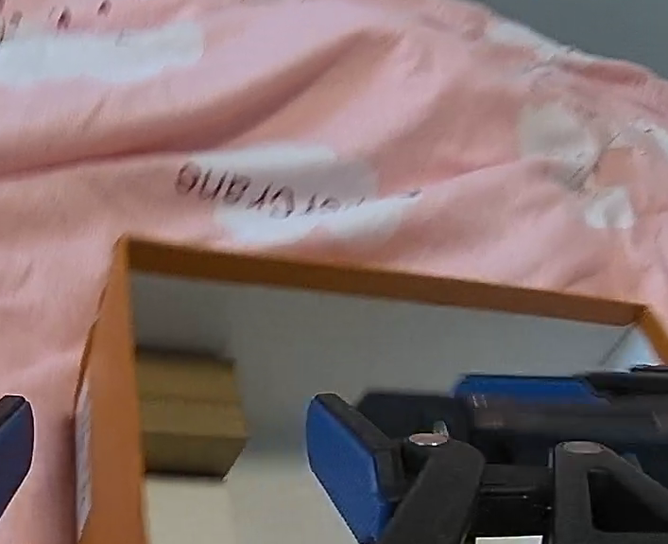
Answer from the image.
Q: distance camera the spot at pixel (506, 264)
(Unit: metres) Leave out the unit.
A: 0.499
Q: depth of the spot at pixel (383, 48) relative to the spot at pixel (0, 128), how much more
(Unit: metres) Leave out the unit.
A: 0.197
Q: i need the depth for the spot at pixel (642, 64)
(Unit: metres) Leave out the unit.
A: 2.222
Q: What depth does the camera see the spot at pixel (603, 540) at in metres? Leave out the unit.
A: 0.076
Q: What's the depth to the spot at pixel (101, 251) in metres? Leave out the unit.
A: 0.375
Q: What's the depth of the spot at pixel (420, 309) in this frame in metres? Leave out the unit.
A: 0.320
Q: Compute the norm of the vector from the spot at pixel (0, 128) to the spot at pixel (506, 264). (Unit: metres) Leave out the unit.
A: 0.348
